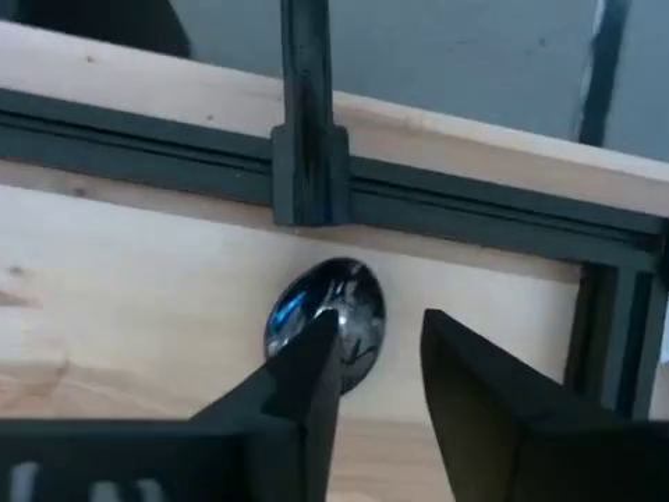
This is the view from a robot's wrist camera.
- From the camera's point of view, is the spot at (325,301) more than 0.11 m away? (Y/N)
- Y
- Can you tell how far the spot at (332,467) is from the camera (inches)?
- 6.1 in
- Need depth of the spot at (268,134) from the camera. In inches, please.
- 6.1 in
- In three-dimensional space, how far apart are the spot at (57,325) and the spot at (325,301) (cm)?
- 9.1 cm
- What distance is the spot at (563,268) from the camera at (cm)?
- 16.0 cm
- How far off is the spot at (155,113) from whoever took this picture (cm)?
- 15.2 cm
